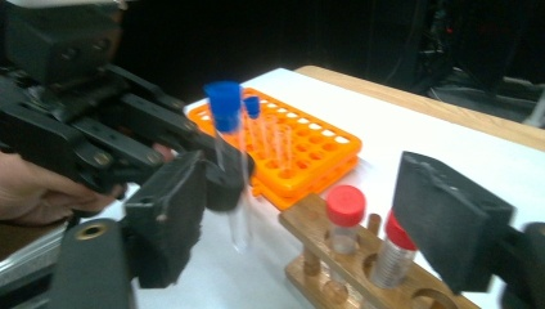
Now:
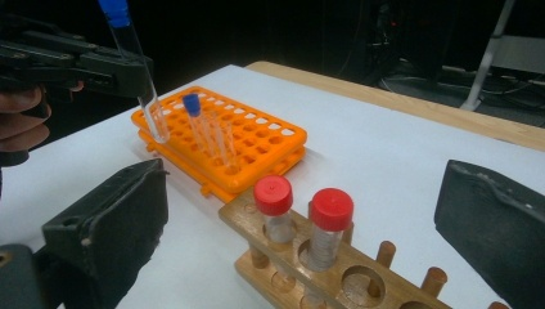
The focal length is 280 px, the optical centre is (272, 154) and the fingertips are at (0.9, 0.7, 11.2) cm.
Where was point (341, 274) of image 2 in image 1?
[409, 295]
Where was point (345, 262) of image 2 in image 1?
[414, 283]
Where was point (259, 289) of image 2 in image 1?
[308, 296]
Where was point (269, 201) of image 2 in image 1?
[341, 212]
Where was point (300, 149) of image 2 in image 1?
[353, 159]
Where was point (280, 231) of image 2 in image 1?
[344, 242]
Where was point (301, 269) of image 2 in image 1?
[364, 283]
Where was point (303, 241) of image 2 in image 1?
[367, 255]
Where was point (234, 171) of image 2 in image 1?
[288, 175]
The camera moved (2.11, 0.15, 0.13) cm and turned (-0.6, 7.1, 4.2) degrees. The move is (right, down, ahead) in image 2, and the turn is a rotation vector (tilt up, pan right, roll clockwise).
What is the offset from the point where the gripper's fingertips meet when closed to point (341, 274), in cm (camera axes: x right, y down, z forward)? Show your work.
In image 1: (409, 295)
Lens distortion: small
With the camera's turn undone = (409, 295) rotated by (0.6, -7.1, -4.2) degrees = (377, 276)
Shift in x = 377 − 341 = 36 px
Pixels from centre = 377 − 272 = 105 px
Depth = (focal length × move right − pixels from centre × move ahead) ÷ shift = (280 × 2.11 − 105 × 0.13) ÷ 36 = (590.8 − 13.65) ÷ 36 = 577.15 ÷ 36 = 16.0 cm
Right of the camera = (x − centre x) × depth ÷ focal length = (341 − 272) × 16.0 ÷ 280 = 3.9 cm
Down from the camera = (y − centre y) × depth ÷ focal length = (274 − 154) × 16.0 ÷ 280 = 6.9 cm
Offset = (right, down, depth) − fingertips = (3.9, 6.9, 16.0) − (0.9, 0.7, 11.2) = (3.0, 6.2, 4.8) cm
Between the fingers? no
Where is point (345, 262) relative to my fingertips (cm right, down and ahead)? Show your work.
In image 1: (414, 283)
Lens distortion: small
With the camera's turn undone = (414, 283) rotated by (0.6, -7.1, -4.2) degrees = (381, 264)
Shift in x = 381 − 345 = 36 px
Pixels from centre = 381 − 272 = 109 px
Depth = (focal length × move right − pixels from centre × move ahead) ÷ shift = (280 × 2.11 − 109 × 0.13) ÷ 36 = (590.8 − 14.17) ÷ 36 = 576.63 ÷ 36 = 16.0 cm
Right of the camera = (x − centre x) × depth ÷ focal length = (345 − 272) × 16.0 ÷ 280 = 4.2 cm
Down from the camera = (y − centre y) × depth ÷ focal length = (262 − 154) × 16.0 ÷ 280 = 6.2 cm
Offset = (right, down, depth) − fingertips = (4.2, 6.2, 16.0) − (0.9, 0.7, 11.2) = (3.3, 5.5, 4.8) cm
Between the fingers? no
